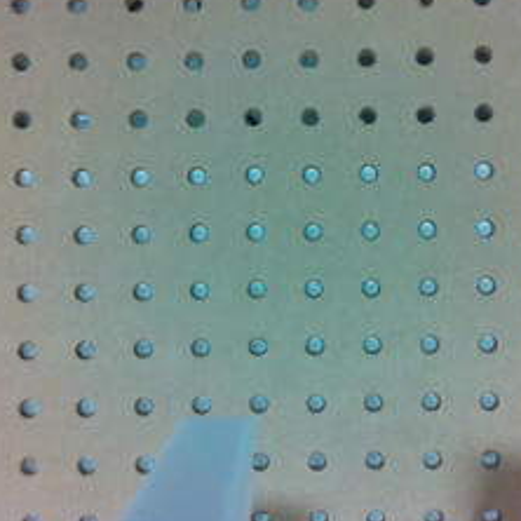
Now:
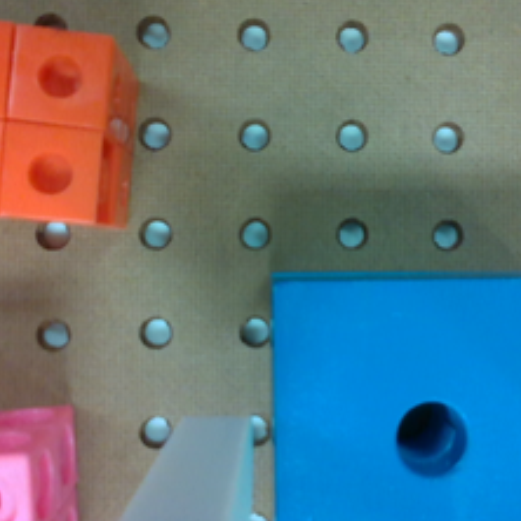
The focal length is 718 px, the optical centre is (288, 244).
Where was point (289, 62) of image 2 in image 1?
out of view
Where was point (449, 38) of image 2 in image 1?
out of view
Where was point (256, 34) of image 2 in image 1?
out of view
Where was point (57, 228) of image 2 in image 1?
out of view
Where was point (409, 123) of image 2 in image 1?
out of view
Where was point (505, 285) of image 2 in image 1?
out of view
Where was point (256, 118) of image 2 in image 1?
out of view
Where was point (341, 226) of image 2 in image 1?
out of view
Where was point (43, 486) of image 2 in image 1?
out of view
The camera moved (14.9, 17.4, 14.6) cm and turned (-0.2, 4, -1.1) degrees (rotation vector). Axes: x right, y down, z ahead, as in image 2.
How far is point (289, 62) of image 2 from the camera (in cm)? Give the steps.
In image 1: out of view, so can't triangulate
Estimated depth ≈ 18.5 cm
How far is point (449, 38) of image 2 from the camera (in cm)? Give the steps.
In image 1: out of view, so can't triangulate
Estimated depth ≈ 19.0 cm
